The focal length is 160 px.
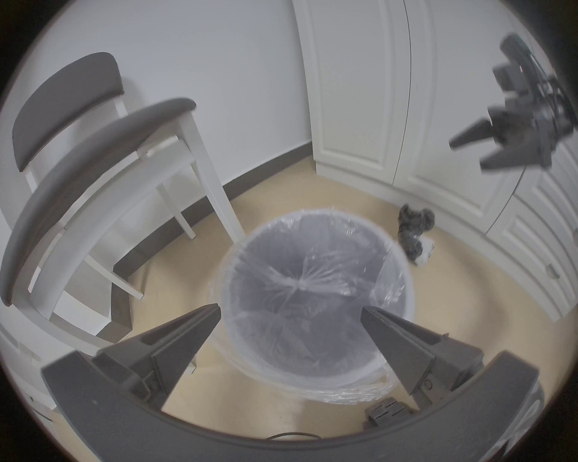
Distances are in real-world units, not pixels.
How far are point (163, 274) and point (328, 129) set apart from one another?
89.2 cm

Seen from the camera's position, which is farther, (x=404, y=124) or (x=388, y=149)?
(x=388, y=149)

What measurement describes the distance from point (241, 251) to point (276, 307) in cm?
10.7

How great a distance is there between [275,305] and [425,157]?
0.592m

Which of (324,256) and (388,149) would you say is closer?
(324,256)

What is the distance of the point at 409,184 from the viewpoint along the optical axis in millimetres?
463

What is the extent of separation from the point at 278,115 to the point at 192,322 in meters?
0.921

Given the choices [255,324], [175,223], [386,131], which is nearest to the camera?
[255,324]

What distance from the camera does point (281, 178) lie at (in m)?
0.843

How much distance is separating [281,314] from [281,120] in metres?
0.895

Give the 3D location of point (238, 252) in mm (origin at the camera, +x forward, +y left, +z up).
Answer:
(210, 70, -29)

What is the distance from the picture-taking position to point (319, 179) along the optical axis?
78.3 cm

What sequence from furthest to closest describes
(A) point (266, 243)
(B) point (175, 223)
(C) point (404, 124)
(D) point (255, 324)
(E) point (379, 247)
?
(B) point (175, 223) → (C) point (404, 124) → (A) point (266, 243) → (E) point (379, 247) → (D) point (255, 324)

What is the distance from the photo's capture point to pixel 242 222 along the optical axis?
0.634 meters

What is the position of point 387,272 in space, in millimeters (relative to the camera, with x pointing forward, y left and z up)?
(175, -124, -52)

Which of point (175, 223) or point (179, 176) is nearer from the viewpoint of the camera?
point (179, 176)

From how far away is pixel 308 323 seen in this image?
0.231 metres

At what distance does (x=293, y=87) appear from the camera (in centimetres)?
66.4

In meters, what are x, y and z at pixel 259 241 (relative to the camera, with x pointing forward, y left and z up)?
(0.233, 0.046, -0.015)

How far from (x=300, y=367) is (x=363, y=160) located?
66.7 cm

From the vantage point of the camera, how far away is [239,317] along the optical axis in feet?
0.519

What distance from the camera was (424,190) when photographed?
42.6cm

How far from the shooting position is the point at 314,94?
500mm
